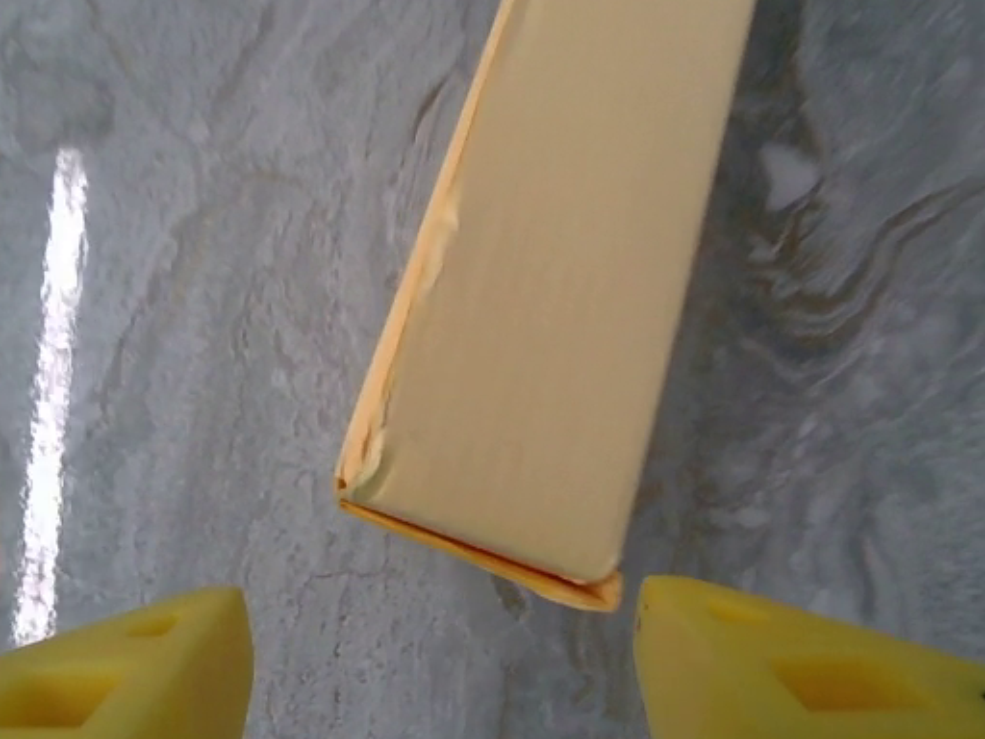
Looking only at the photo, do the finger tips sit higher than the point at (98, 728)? yes
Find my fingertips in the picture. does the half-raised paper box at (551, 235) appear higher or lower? higher
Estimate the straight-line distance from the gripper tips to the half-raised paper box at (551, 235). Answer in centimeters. 6.1
